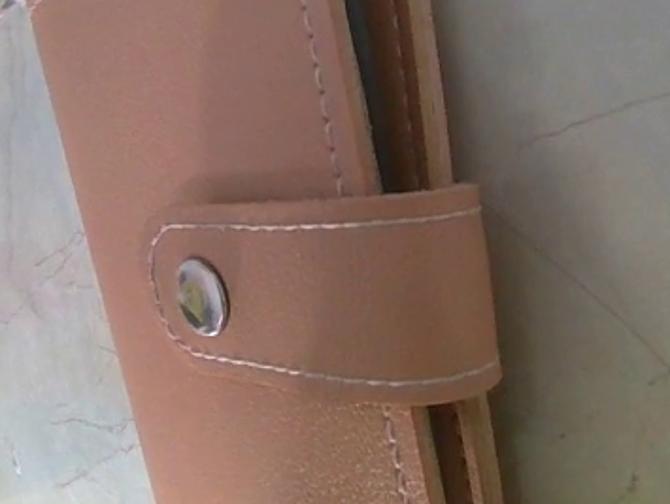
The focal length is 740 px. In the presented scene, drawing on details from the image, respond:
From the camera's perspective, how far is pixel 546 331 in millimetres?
86

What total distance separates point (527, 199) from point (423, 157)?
0.013m

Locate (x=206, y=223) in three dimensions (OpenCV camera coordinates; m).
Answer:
(-0.015, -0.003, 0.089)

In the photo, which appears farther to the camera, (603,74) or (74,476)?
(74,476)

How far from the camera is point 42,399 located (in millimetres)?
211

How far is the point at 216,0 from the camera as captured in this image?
86mm

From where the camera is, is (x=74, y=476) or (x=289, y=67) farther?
(x=74, y=476)

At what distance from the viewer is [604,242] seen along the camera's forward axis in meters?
0.078

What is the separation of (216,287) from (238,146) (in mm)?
17

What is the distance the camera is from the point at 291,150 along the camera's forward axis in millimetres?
81

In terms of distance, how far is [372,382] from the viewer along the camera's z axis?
0.077m

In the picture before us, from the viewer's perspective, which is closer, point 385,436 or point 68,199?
point 385,436

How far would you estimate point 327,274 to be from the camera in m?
0.077

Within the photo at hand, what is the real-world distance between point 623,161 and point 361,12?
33 mm

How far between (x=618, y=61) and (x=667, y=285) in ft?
0.076

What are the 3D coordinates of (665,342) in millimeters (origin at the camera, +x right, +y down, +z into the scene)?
(35, 9, 76)

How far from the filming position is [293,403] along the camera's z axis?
0.093m
